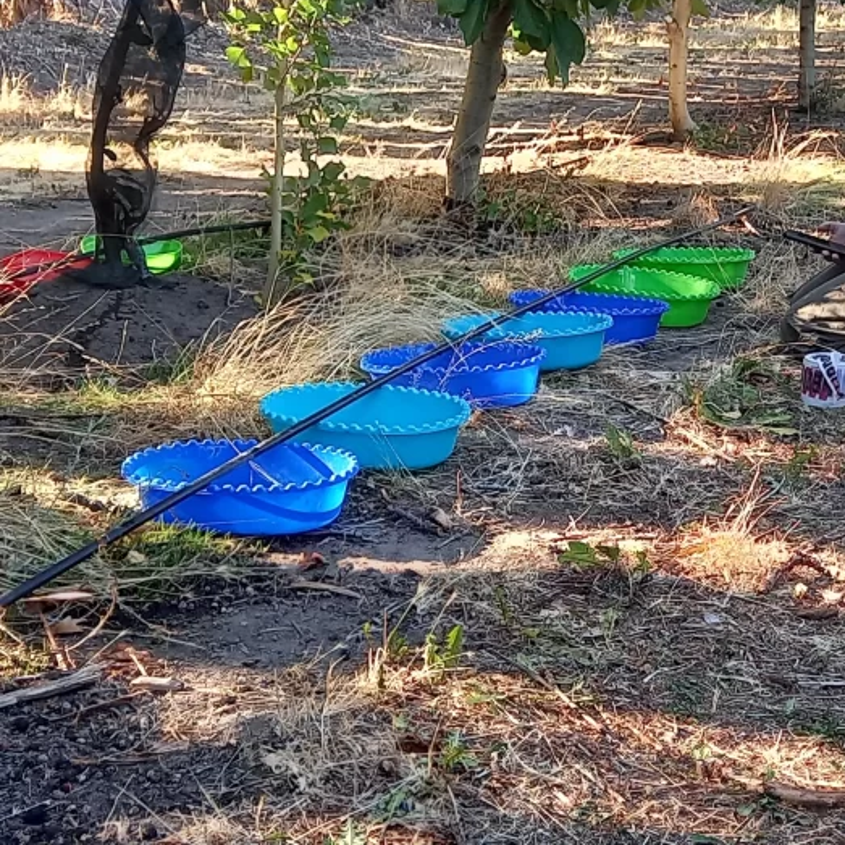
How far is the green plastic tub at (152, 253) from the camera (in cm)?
502.0
